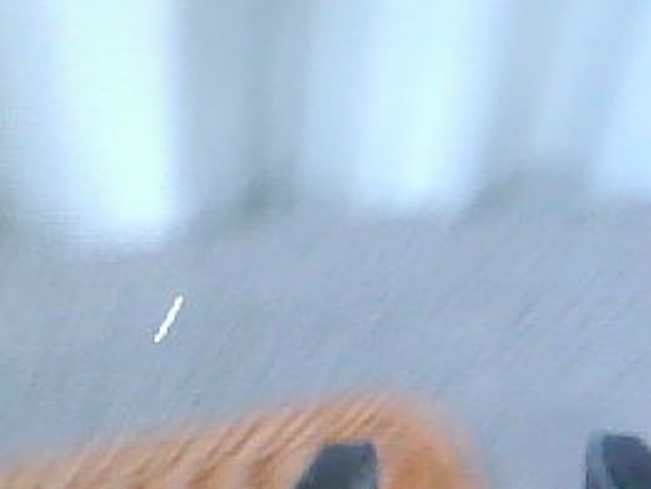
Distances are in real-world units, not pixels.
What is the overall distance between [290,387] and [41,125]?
14.8 cm

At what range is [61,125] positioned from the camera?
52.7cm

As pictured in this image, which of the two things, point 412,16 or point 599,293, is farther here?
point 599,293

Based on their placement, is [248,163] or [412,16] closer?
[412,16]

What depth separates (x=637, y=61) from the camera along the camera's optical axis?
1.842ft

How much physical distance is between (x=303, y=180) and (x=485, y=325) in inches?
4.36

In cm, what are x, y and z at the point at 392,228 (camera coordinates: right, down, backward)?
(3.2, -0.8, -57.9)

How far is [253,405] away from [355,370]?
0.046 m

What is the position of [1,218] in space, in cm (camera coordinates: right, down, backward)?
(-14.0, -1.2, -56.2)

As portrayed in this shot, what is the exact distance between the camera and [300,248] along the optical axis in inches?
22.33

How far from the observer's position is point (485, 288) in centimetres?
56.0

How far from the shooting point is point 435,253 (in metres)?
0.571

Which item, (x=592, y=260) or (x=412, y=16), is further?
(x=592, y=260)

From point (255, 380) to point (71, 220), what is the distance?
117 mm

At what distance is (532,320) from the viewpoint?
55.1cm

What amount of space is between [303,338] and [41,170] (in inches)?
5.19

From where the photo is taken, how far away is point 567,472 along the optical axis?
50.1 centimetres

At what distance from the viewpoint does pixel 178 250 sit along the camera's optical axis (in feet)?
1.838

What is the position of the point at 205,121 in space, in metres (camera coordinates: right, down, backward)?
(-0.050, -0.053, -0.536)

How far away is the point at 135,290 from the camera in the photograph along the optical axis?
0.544 metres
